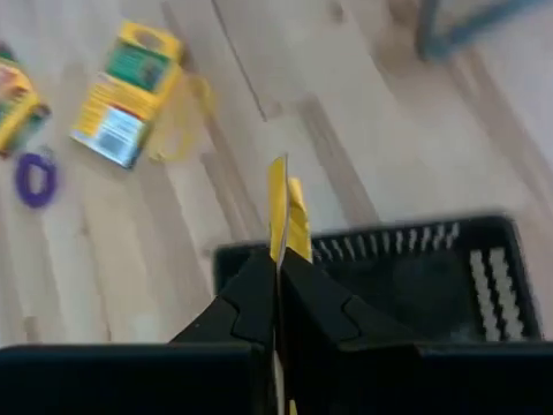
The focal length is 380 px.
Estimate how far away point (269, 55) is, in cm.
29.0
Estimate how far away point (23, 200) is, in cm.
34.0
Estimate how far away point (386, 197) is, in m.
0.245
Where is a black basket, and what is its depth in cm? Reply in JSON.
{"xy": [436, 271], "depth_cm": 22.4}
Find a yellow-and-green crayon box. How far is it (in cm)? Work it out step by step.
Location: (138, 76)
Endpoints: (99, 153), (161, 30)
Size in the image = sqrt((161 - 99)^2 + (153 - 30)^2) = 138 px
Real size: about 11.6 cm
Distance = focal length * real size / size in the image = 380 * 11.6 / 138 = 31.9 cm
